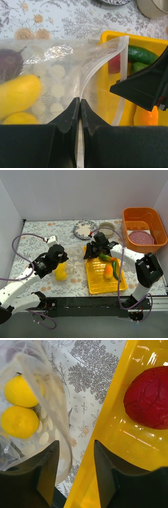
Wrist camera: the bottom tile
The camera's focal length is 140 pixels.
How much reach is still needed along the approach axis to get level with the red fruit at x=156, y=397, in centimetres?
1.5

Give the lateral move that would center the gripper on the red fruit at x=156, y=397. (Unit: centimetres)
right 7.1

